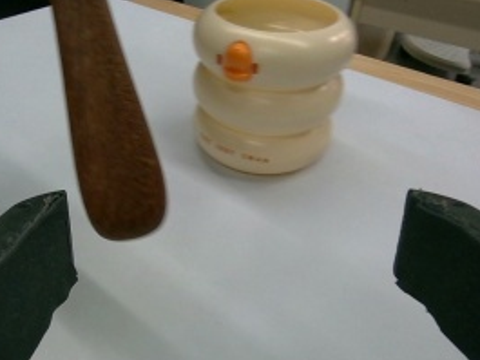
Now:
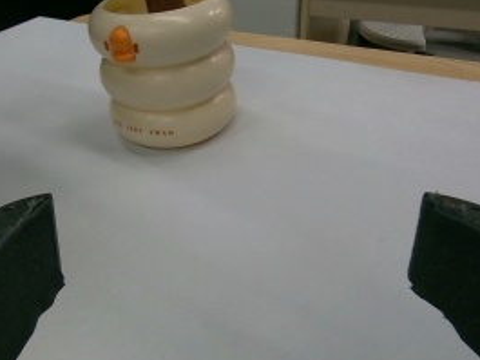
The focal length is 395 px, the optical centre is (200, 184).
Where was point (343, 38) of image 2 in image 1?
[384, 49]
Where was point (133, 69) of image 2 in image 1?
[238, 87]
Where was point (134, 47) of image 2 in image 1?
[253, 68]
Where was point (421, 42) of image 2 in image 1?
[465, 65]
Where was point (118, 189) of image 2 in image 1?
[202, 214]
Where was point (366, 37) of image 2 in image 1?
[409, 51]
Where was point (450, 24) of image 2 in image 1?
out of view
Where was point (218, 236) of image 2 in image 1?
[318, 290]
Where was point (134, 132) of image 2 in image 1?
[222, 152]
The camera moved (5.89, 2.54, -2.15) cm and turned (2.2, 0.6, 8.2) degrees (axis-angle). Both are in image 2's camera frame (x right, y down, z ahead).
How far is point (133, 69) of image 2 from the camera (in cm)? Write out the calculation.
Match in image 1: (238, 87)
Lens distortion: small
Without the rotation = (238, 87) rotated by (-2.2, -0.6, -8.2) degrees = (221, 99)
Disparity in x = 221 - 133 = 88 px
Pixels from centre = 221 - 200 = 21 px
Depth = (focal length * move right - pixels from centre * move ahead) / disparity = (395 * 5.89 - 21 * (-2.15)) / 88 = (2326.55 - (-45.15)) / 88 = 2371.7 / 88 = 27.0 cm
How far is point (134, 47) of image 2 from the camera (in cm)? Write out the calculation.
Match in image 1: (253, 68)
Lens distortion: small
Without the rotation = (253, 68) rotated by (-2.2, -0.6, -8.2) degrees = (232, 78)
Disparity in x = 232 - 134 = 98 px
Pixels from centre = 232 - 200 = 32 px
Depth = (focal length * move right - pixels from centre * move ahead) / disparity = (395 * 5.89 - 32 * (-2.15)) / 98 = (2326.55 - (-68.8)) / 98 = 2395.35 / 98 = 24.4 cm
